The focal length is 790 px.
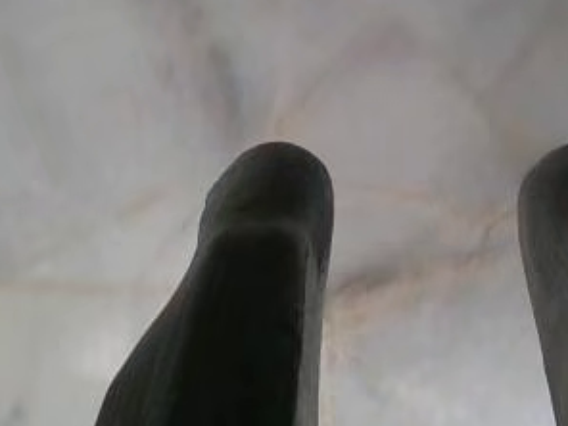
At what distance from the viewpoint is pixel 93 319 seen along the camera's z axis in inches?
29.95

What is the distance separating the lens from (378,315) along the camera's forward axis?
2.208 ft

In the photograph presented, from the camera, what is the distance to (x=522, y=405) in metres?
0.645

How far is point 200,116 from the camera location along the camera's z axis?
694 mm

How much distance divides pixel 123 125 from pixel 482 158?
0.317m

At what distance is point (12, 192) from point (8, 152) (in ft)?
0.123

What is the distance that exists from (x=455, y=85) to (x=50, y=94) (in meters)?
0.366

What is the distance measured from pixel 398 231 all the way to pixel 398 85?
0.121 m

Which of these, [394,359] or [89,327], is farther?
[89,327]

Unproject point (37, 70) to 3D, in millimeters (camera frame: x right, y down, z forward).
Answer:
(-221, -131, 737)

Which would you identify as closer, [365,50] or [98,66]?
[365,50]

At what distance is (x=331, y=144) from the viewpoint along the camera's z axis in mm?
662

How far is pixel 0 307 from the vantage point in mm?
789

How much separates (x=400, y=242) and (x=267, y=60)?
190 mm

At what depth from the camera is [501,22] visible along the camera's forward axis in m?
0.601

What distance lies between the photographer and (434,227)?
645 millimetres

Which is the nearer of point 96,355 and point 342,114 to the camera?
point 342,114

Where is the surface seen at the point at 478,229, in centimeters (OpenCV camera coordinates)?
(15.9, 1.3, 63.4)

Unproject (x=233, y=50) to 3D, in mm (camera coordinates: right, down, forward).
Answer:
(-42, -139, 675)

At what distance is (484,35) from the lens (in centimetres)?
60.7

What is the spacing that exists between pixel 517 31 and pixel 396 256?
0.208 metres
